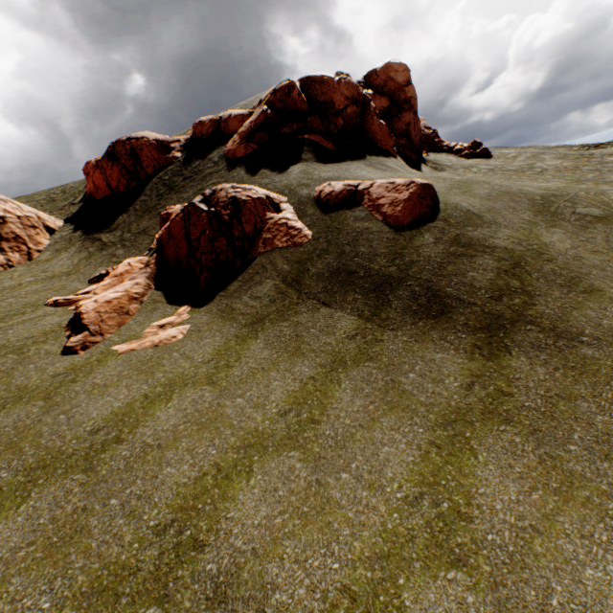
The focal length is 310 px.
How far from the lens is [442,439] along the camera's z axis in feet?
20.4

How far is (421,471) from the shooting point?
5.69 m

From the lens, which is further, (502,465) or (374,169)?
(374,169)

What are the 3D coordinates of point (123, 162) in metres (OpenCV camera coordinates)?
(-12.70, -9.98, 21.22)

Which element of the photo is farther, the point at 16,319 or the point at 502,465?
the point at 16,319

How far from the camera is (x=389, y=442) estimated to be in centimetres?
625

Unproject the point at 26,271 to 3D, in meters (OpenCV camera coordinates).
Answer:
(-15.05, -1.88, 16.47)

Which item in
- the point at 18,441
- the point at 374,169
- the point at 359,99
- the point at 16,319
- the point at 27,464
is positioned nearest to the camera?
the point at 27,464

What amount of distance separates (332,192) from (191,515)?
12105mm

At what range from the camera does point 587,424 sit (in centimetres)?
605

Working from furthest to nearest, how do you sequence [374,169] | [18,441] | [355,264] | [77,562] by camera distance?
[374,169] > [355,264] > [18,441] > [77,562]

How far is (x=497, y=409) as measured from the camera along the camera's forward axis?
6.57m

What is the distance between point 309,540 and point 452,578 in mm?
2085

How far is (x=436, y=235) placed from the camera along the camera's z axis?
10.7 m

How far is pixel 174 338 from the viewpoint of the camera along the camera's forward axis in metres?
10.0

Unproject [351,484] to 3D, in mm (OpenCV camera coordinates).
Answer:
(815, 3249, 5605)

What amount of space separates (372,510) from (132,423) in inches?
219

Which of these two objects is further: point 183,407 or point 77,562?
point 183,407

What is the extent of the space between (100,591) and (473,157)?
3505 centimetres

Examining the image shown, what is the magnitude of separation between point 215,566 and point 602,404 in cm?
789

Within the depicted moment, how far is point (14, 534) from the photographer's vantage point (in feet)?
17.6

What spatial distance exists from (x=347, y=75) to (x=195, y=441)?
22537 mm

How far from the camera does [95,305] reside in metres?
11.0
